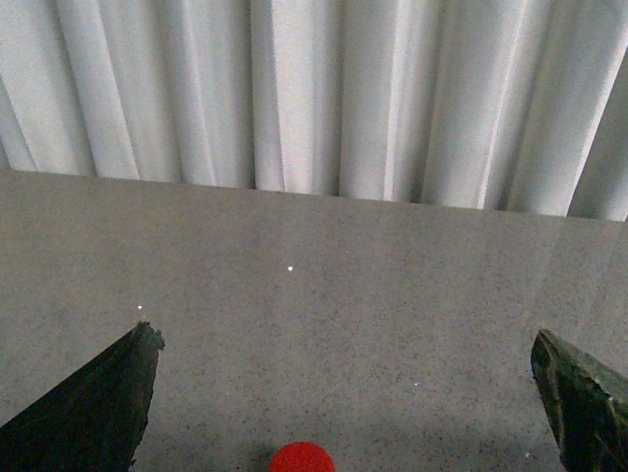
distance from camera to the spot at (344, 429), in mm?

355 mm.

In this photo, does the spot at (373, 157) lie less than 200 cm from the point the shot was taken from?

Yes.

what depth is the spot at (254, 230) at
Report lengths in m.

0.628 m.

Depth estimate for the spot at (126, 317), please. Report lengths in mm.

464 mm.

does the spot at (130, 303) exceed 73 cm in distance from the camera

No.

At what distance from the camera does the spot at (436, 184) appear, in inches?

27.4 in.

